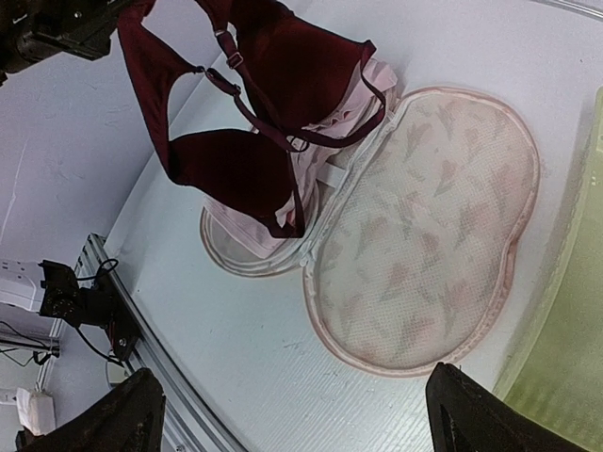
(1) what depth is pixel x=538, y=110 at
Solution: 10.4 inches
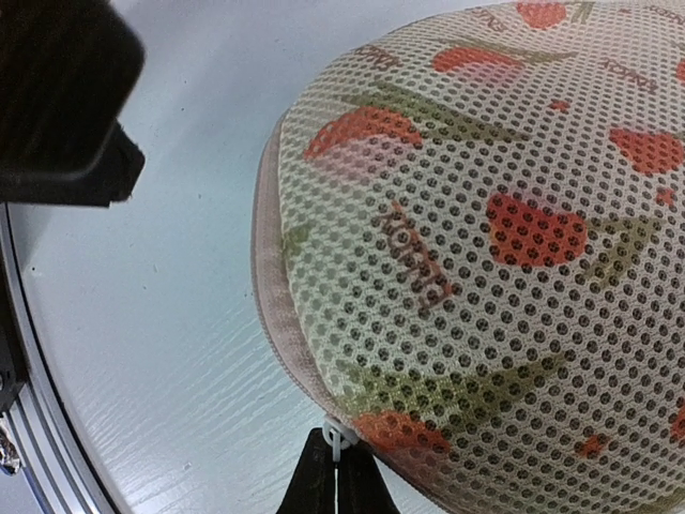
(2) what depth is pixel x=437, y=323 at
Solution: 2.5 inches
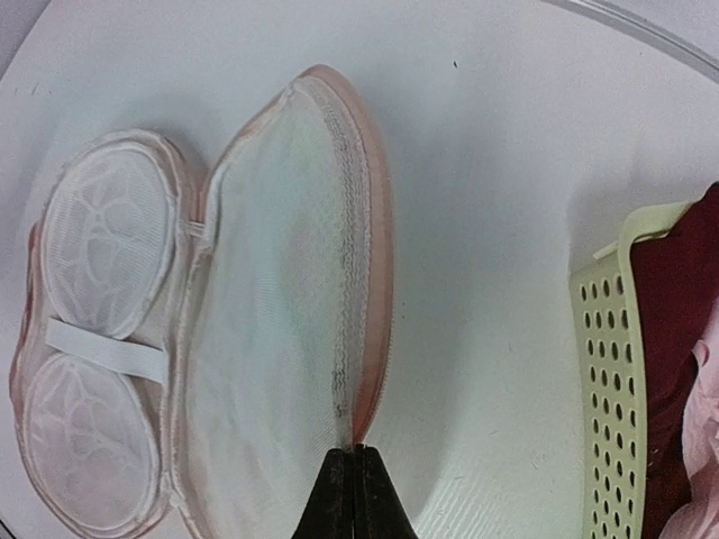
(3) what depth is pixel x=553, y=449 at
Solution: 7.6 inches
